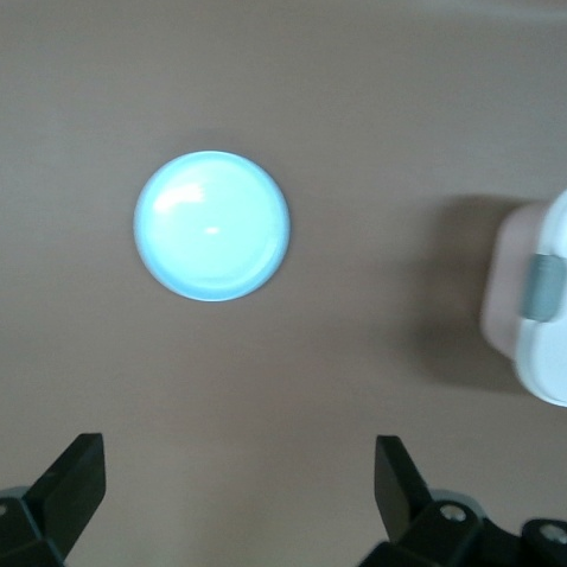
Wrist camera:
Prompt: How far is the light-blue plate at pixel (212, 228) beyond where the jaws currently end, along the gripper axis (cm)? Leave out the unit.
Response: 42.9

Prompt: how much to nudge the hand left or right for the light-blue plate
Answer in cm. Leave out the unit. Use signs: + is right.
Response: -6.1

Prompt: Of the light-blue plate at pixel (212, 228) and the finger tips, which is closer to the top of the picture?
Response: the light-blue plate at pixel (212, 228)

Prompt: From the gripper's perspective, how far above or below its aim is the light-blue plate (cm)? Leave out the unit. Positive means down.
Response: -10.0

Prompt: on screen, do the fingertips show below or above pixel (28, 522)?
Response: above

